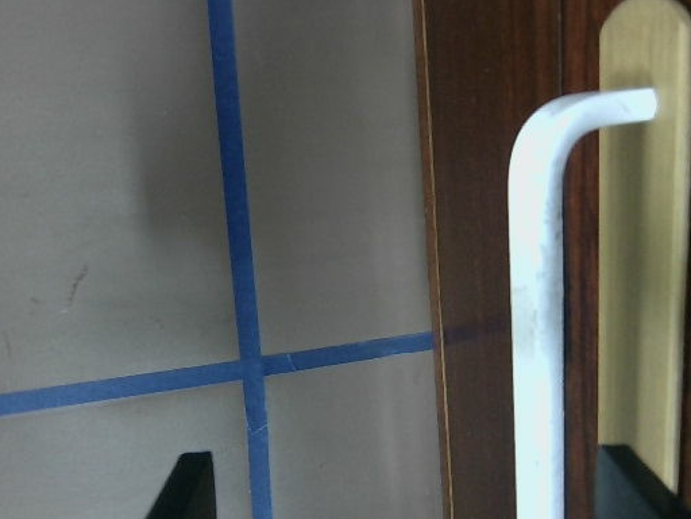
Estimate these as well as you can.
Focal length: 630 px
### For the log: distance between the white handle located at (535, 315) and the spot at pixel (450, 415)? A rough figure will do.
18 centimetres

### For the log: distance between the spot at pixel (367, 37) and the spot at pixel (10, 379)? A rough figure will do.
22 centimetres

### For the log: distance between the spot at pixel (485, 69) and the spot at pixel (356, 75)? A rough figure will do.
7 centimetres

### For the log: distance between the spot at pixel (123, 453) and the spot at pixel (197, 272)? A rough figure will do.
9 centimetres

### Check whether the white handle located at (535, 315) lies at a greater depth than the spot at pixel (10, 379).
no

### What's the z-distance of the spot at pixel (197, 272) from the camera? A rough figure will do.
28 centimetres

